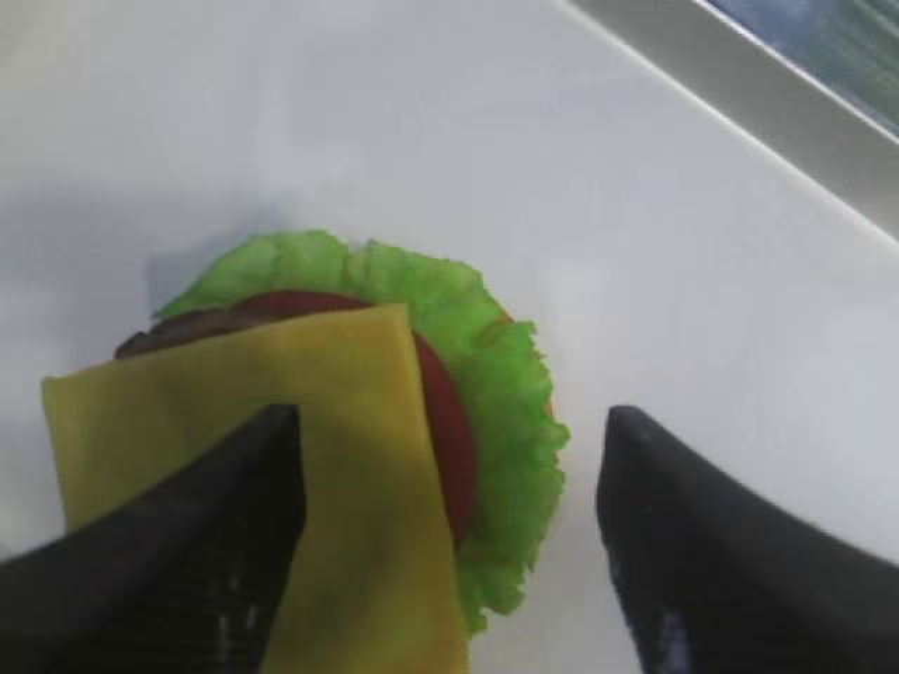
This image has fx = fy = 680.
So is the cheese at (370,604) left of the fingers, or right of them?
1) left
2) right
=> 1)
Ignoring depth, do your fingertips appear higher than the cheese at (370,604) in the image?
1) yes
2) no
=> 1)
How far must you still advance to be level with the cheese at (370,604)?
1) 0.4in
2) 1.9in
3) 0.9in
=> 1)
